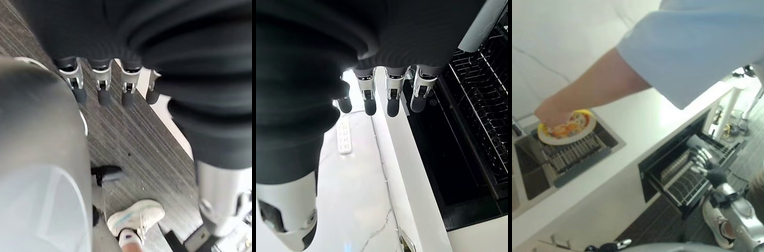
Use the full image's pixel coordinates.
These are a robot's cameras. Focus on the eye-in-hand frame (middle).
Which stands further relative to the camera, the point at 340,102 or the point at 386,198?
the point at 386,198

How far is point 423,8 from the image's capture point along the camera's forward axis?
5.9cm

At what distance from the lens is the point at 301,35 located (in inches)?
1.90

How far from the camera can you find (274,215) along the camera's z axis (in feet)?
0.23

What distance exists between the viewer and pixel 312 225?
8.8cm

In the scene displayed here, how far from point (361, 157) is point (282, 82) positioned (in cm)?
69.7

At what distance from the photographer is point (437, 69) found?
0.11m

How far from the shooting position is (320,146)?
0.08m

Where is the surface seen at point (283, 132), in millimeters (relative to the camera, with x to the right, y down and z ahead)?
(-36, 2, 59)

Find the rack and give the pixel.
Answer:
(496, 121)

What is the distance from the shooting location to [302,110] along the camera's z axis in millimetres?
59

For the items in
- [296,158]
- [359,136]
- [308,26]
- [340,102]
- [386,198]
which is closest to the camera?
[308,26]

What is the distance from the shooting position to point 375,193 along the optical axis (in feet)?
2.15

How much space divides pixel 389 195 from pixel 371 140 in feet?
0.83

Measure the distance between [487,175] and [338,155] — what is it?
1.850 ft

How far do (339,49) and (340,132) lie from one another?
2.508 ft

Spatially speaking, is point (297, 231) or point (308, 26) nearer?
point (308, 26)

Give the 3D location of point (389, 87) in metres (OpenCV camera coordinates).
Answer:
(0.007, -0.037, 0.165)
